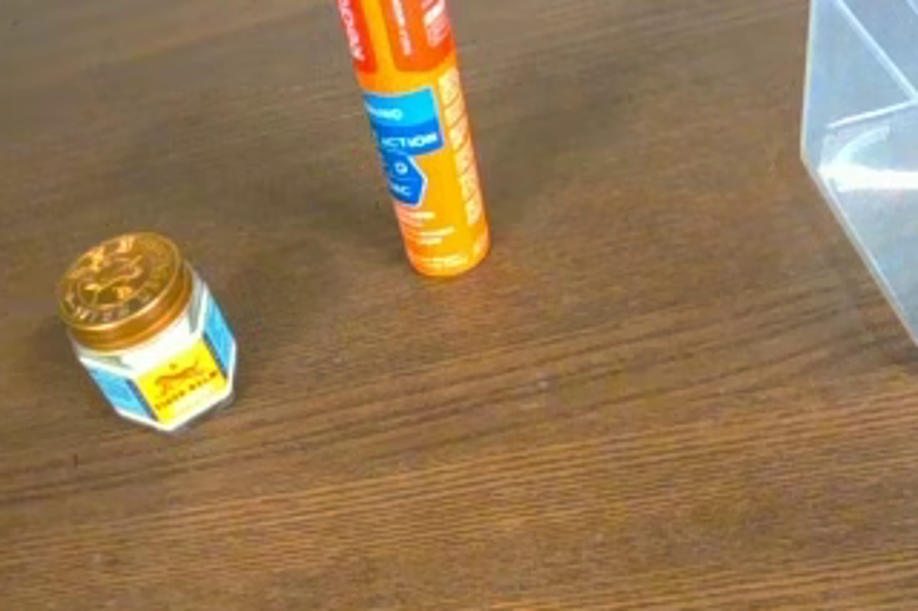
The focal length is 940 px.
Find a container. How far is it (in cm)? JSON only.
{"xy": [394, 73], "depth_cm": 25.0}
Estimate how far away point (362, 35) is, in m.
0.243
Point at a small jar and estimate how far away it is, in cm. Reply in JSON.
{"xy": [139, 308], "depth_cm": 26.1}
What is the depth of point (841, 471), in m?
0.228
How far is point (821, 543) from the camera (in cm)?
21.9
